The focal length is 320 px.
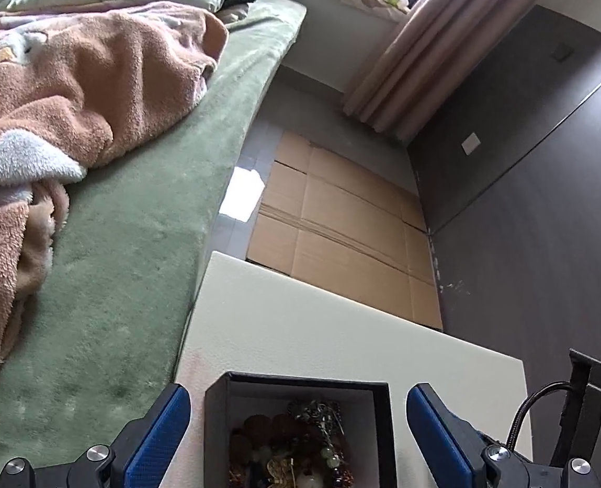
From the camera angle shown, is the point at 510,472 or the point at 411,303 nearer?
the point at 510,472

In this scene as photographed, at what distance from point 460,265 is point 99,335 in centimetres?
108.3

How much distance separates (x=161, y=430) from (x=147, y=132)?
27.6cm

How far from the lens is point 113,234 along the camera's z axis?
21.5 cm

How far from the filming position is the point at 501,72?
3.520 ft

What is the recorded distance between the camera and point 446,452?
7.1cm

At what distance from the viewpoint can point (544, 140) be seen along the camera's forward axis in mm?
799

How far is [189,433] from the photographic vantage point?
0.162 meters

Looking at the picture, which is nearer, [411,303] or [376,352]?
[376,352]

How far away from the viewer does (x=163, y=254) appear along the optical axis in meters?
0.229

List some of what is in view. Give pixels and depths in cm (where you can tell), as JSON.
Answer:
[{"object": "fluffy pink blanket", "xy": [7, 146]}, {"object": "dark wall", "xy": [582, 198]}, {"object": "black box", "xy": [299, 480], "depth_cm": 15.4}, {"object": "bed", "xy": [95, 271], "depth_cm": 19.3}]

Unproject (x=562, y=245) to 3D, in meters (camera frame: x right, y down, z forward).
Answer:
(0.696, -0.033, 0.654)

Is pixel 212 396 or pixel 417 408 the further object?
pixel 212 396

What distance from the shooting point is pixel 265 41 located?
1.986 ft

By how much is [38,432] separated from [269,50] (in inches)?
27.20

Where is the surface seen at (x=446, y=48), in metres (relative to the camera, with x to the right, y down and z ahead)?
(0.620, -0.882, 1.114)

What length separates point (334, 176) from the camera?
1189 mm

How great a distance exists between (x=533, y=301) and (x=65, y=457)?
0.952 meters
